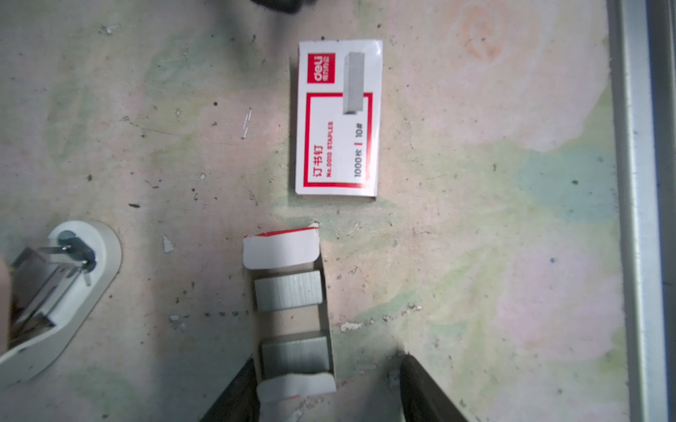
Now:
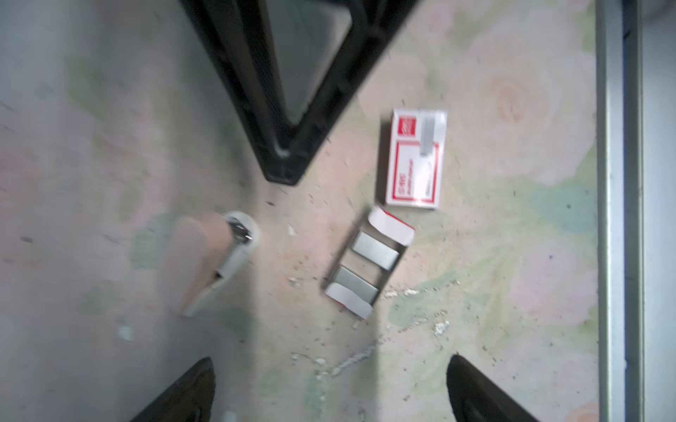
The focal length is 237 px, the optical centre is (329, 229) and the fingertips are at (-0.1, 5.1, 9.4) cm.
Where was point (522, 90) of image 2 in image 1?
[498, 10]
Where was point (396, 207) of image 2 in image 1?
[317, 197]
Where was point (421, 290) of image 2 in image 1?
[366, 323]
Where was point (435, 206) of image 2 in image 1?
[373, 193]
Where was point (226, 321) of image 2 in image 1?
[81, 387]
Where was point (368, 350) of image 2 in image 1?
[292, 417]
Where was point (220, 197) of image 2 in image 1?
[58, 199]
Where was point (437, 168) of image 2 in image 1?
[371, 132]
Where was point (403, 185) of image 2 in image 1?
[320, 163]
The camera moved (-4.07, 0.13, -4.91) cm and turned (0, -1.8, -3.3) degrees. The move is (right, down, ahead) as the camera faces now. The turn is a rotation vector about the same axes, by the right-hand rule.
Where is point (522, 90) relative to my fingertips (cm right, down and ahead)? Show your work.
Match in image 1: (498, 10)
Lens distortion: small
Without the rotation = (498, 10) rotated by (0, 1.8, 3.3) degrees = (522, 15)
Parallax in y = 15 - 90 = -75 px
Pixels from centre = 15 - 229 = -214 px
Depth = (focal length × move down - pixels from centre × move ahead) / parallax = (237 × 0.13 - (-214) × (-4.91)) / (-75) = (30.81 - 1050.74) / (-75) = -1019.93 / (-75) = 13.6 cm
Right of the camera ≈ 11.1 cm
Down from the camera ≈ -7.4 cm
Offset = (right, down, depth) - fingertips = (11.1, -7.4, 13.6) - (-0.1, 5.1, 9.4) = (11.2, -12.5, 4.2) cm
Between the fingers? no
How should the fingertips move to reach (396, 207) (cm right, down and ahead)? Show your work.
Match in image 1: (317, 197)
Lens distortion: small
Without the rotation = (317, 197) rotated by (0, 1.8, 3.3) degrees = (326, 197)
Parallax in x = 326 - 396 = -70 px
Pixels from centre = 326 - 329 = -3 px
Depth = (focal length × move right - pixels from centre × move ahead) / parallax = (237 × (-4.07) - (-3) × (-4.91)) / (-70) = (-964.59 - 14.73) / (-70) = -979.32 / (-70) = 14.0 cm
Right of the camera = (x - centre x) × depth / focal length = (396 - 329) × 14.0 / 237 = 4.0 cm
Down from the camera = (y - centre y) × depth / focal length = (207 - 229) × 14.0 / 237 = -1.3 cm
Offset = (right, down, depth) - fingertips = (4.0, -1.3, 14.0) - (-0.1, 5.1, 9.4) = (4.1, -6.4, 4.6) cm
Between the fingers? no
